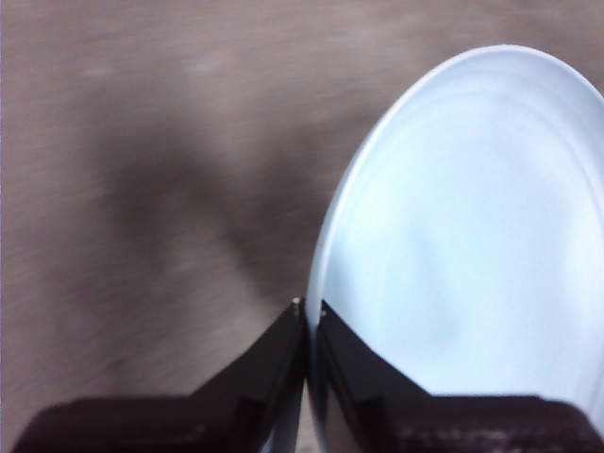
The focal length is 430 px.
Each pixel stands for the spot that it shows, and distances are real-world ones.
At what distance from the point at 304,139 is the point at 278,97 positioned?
3.9cm

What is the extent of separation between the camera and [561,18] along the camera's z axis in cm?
41.0

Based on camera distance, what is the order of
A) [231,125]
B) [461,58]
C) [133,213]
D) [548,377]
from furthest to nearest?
[231,125] > [133,213] > [548,377] > [461,58]

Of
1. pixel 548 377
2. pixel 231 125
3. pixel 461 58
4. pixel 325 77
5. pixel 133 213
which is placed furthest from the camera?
pixel 325 77

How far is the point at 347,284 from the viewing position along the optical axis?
15.1 centimetres

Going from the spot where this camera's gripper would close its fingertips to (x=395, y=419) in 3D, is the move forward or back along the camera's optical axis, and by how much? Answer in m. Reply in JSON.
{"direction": "back", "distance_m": 0.070}

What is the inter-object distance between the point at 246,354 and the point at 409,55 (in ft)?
1.081

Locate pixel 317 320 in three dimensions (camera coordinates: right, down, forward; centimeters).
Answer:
(0.2, 2.5, 11.4)

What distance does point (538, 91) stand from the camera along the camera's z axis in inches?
7.23

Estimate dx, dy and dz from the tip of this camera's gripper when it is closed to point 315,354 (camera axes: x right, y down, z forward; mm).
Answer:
(1, 4, -10)

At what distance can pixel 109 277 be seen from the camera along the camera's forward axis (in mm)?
270

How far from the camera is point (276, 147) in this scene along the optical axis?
0.311 m

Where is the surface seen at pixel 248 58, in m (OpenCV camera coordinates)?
(-0.047, -0.130, 0.333)

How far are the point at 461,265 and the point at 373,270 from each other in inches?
1.77

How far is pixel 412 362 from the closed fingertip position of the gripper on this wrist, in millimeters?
64

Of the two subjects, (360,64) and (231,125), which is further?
(360,64)

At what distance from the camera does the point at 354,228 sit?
0.500 feet

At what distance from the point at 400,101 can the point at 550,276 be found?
12.0 centimetres

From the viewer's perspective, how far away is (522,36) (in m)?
0.392

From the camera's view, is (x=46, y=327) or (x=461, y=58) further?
(x=46, y=327)

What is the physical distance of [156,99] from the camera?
12.24 inches

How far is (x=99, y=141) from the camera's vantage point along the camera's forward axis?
29.5 centimetres

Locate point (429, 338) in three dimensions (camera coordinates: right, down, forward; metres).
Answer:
(0.048, 0.045, 0.172)

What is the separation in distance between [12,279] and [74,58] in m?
0.162

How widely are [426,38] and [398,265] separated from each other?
0.276 m

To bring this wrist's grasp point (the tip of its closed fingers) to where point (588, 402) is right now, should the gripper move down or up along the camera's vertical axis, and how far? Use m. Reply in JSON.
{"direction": "down", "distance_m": 0.055}
